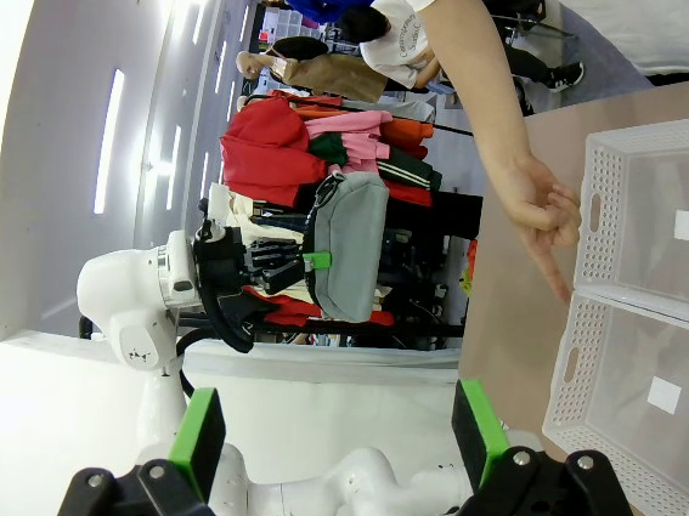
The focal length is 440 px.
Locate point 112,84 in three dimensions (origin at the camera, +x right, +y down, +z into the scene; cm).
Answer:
(-161.6, -123.1, 263.9)

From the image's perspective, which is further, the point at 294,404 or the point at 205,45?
the point at 205,45

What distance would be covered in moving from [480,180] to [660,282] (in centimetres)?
228.4

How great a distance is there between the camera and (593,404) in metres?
0.553

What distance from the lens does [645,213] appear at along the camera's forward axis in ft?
1.629

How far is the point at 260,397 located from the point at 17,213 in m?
1.465

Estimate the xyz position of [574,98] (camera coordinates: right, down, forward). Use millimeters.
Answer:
(1071, -743, 1777)

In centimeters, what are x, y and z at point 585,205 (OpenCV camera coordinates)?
(32.6, -7.2, 53.6)

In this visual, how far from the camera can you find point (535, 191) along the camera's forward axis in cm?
48.1

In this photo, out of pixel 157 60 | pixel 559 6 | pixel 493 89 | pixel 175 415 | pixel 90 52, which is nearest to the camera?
pixel 493 89

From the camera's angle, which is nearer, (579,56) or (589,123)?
(589,123)

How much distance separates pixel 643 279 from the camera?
1.616 feet

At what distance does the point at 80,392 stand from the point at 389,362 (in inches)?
60.08

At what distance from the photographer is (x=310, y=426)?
73.40 inches

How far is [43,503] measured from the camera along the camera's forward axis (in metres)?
1.644

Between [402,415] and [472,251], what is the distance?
32.93 inches

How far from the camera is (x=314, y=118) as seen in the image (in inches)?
71.75

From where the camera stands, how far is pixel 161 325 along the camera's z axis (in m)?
0.552

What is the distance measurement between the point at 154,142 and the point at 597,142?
417.3cm

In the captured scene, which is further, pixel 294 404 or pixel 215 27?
pixel 215 27

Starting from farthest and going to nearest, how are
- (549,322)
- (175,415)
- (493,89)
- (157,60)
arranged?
(157,60) → (549,322) → (175,415) → (493,89)

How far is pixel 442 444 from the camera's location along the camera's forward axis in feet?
6.628

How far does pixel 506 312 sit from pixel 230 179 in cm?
139.3
